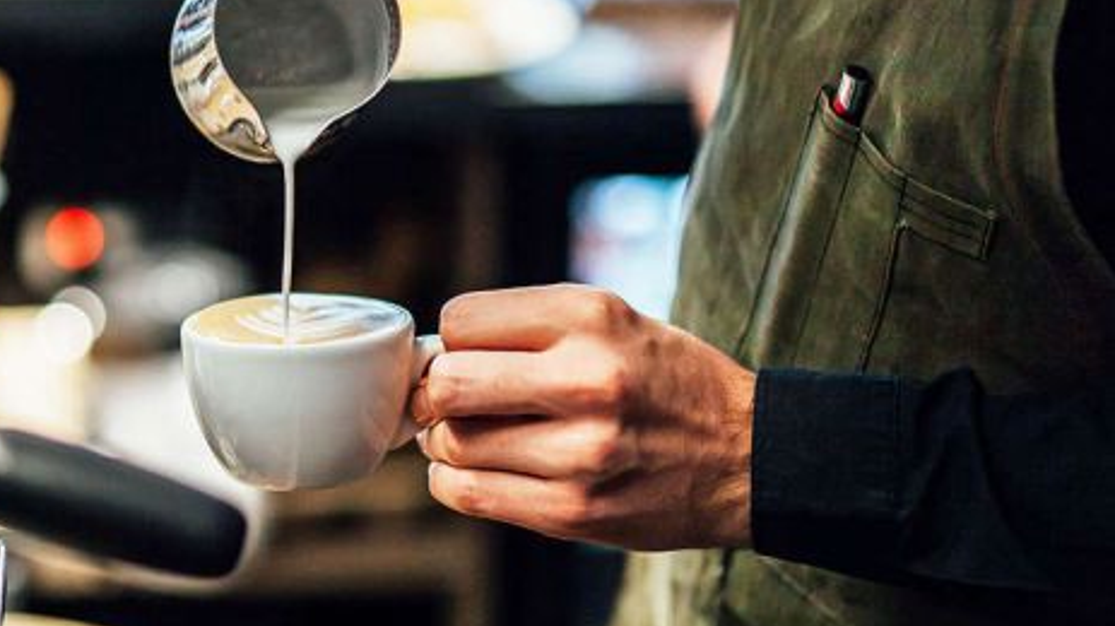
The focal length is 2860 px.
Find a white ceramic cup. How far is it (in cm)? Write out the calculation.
Location: (307, 400)
Endpoints: (196, 412), (417, 384)
Size in pixels = sqrt((417 - 196)^2 + (412 - 384)^2) = 223 px
Actual size: about 7.8 cm
Depth = focal length * actual size / size in pixels = 2860 * 7.8 / 223 = 100.0 cm
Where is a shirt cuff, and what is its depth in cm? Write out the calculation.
Location: (824, 468)
Endpoints: (822, 374), (829, 567)
Size in pixels = sqrt((829 - 822)^2 + (567 - 374)^2) = 193 px
Actual size: about 6.8 cm
Depth = focal length * actual size / size in pixels = 2860 * 6.8 / 193 = 100.8 cm
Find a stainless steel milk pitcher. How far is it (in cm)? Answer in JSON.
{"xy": [285, 30], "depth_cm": 105.9}
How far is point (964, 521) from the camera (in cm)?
100.4
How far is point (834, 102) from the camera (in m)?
1.124
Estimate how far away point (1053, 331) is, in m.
1.033
